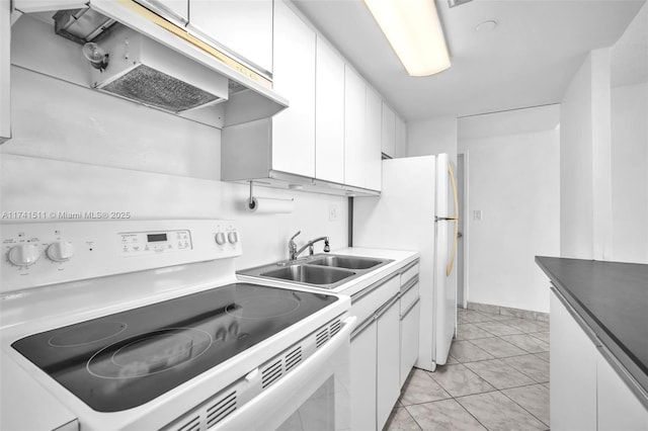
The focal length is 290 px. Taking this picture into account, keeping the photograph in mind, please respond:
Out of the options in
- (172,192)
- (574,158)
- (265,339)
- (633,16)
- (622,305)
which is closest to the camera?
(265,339)

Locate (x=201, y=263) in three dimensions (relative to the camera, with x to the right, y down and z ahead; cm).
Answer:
(-50, 20, 118)

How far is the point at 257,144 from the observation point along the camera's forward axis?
4.30 feet

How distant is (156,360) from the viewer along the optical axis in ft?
2.02

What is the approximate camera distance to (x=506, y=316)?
3.72m

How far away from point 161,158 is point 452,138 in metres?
2.94

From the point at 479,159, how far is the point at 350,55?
2.79m

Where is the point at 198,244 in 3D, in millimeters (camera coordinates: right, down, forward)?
(-507, 117, 1161)

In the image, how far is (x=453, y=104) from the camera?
9.29 ft

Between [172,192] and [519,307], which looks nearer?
[172,192]

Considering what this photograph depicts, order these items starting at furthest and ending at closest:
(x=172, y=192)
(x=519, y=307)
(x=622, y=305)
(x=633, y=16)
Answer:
(x=519, y=307) → (x=633, y=16) → (x=172, y=192) → (x=622, y=305)

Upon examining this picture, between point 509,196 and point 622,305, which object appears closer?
point 622,305

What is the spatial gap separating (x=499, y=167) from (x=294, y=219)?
3245mm

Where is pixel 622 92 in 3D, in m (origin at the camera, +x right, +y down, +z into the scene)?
(2.65, -1.09, 2.55)

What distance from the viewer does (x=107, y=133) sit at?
39.8 inches

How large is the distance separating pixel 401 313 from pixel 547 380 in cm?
141

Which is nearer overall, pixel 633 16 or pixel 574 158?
pixel 633 16

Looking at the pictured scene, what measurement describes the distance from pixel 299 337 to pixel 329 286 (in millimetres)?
420

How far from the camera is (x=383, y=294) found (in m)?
1.60

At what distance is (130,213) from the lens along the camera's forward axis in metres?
1.03

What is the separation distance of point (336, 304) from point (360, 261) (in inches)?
39.0

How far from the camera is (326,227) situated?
7.61 ft

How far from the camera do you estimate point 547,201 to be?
11.7ft
